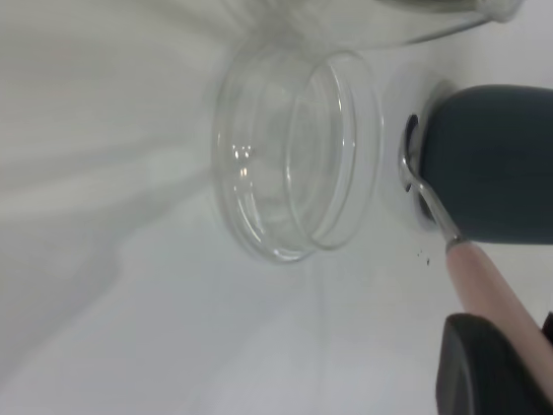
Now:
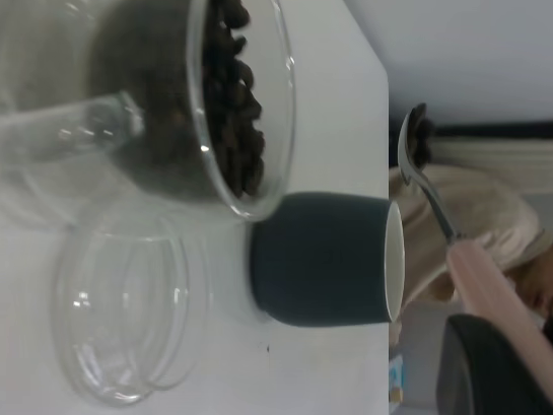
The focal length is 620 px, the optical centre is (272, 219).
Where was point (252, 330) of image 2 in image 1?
[413, 234]
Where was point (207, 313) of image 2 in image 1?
[368, 198]
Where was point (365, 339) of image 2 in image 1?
[531, 288]
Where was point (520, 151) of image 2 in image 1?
out of view
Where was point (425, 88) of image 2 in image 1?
out of view
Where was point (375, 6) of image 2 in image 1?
out of view
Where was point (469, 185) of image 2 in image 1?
out of view
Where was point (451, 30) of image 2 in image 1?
out of view
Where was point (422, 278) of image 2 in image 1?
out of view
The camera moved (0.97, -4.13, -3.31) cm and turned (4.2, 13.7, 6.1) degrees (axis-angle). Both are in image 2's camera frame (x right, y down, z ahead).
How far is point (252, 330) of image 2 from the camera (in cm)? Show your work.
Match in image 1: (413, 234)
Lens distortion: small
With the camera's turn undone = (413, 234) rotated by (-4.2, -13.7, -6.1) degrees = (266, 272)
Parallax in y = 272 − 330 = -58 px
Pixels from centre = 272 − 219 = 53 px
Depth = (focal length × move down − pixels from centre × move ahead) ÷ parallax = (620 × (-4.13) − 53 × (-3.31)) ÷ (-58) = (-2560.6 − (-175.43)) ÷ (-58) = -2385.17 ÷ (-58) = 41.1 cm
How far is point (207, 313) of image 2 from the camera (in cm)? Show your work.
Match in image 1: (368, 198)
Lens distortion: small
With the camera's turn undone = (368, 198) rotated by (-4.2, -13.7, -6.1) degrees = (219, 241)
Parallax in y = 241 − 313 = -72 px
Pixels from centre = 241 − 219 = 22 px
Depth = (focal length × move down − pixels from centre × move ahead) ÷ parallax = (620 × (-4.13) − 22 × (-3.31)) ÷ (-72) = (-2560.6 − (-72.82)) ÷ (-72) = -2487.78 ÷ (-72) = 34.6 cm
